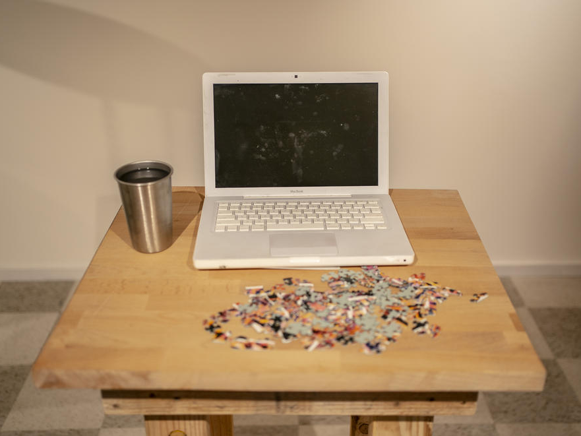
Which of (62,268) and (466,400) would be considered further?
(62,268)

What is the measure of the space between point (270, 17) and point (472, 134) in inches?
29.7

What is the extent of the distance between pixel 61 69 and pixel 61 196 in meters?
0.45

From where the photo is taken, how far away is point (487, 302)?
109cm

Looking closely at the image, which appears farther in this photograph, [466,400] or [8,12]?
[8,12]

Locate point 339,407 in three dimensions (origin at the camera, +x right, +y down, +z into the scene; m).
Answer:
(0.09, 0.33, 1.02)

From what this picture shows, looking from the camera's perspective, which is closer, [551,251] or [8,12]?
[8,12]

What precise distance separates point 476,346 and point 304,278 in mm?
351

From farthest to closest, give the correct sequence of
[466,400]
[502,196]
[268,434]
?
[502,196]
[268,434]
[466,400]

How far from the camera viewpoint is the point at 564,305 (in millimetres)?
2099

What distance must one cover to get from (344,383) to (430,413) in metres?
0.20

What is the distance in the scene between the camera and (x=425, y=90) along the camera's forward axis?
5.92 ft

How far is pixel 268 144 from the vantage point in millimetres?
1370

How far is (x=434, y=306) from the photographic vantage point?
107 cm

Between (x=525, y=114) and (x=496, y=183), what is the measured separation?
0.25 meters

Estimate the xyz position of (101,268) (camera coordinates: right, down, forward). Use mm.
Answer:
(-386, 103, 1194)

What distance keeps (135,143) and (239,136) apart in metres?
0.67

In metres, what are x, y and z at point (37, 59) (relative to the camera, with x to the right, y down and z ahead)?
(-0.77, -0.48, 1.78)

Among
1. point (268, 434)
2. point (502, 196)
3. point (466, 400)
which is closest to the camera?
point (466, 400)

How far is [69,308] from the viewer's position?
1071 mm

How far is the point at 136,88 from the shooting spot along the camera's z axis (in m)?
1.81

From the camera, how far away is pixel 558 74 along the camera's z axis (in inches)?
71.4

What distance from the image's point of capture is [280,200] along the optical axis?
1.38 metres
